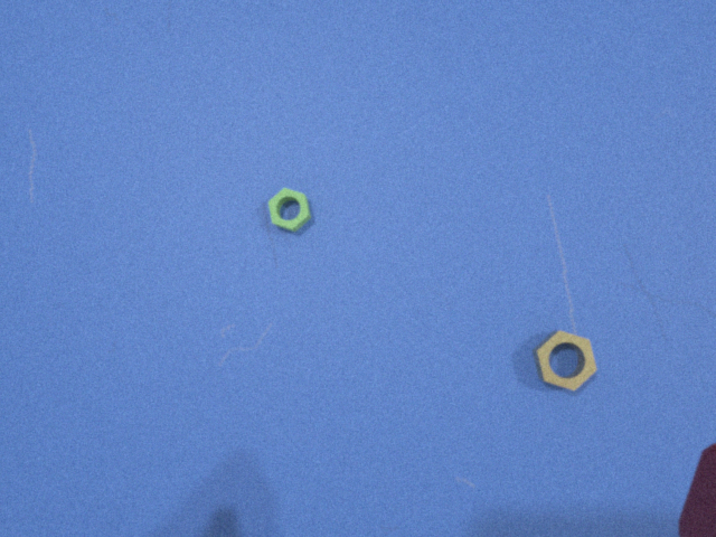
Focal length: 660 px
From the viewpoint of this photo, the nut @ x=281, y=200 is 17.3 centimeters away.
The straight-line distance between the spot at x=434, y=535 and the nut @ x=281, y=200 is 9.3 centimeters.
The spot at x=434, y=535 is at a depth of 16.5 centimeters.
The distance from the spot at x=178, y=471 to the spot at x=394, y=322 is 6.8 centimeters.
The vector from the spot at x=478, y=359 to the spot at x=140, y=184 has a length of 10.1 centimeters.
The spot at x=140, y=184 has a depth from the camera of 17.9 centimeters.
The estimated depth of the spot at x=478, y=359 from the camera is 16.9 centimeters.
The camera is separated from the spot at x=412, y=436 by 16.8 centimeters.
